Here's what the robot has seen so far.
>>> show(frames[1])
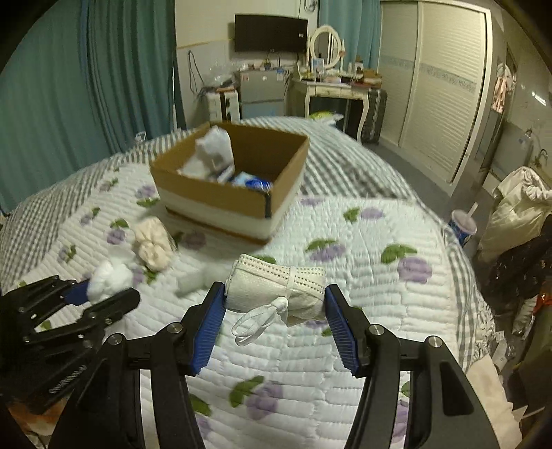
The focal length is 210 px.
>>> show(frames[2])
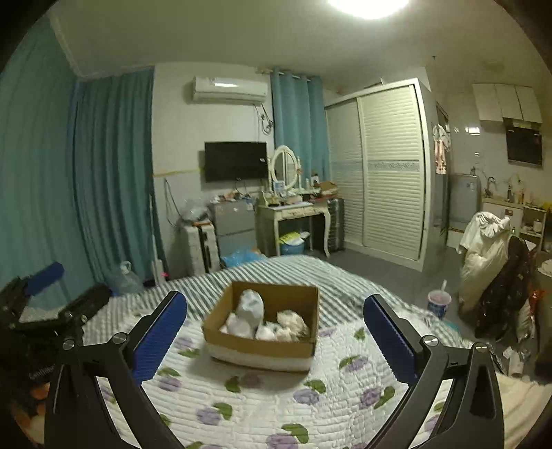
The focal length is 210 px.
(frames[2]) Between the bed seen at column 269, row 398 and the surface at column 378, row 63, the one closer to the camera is the bed seen at column 269, row 398.
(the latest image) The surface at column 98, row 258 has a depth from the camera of 164 centimetres.
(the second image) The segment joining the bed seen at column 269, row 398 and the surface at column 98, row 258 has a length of 227 centimetres.
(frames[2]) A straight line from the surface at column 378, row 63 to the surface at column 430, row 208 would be 194 centimetres long.
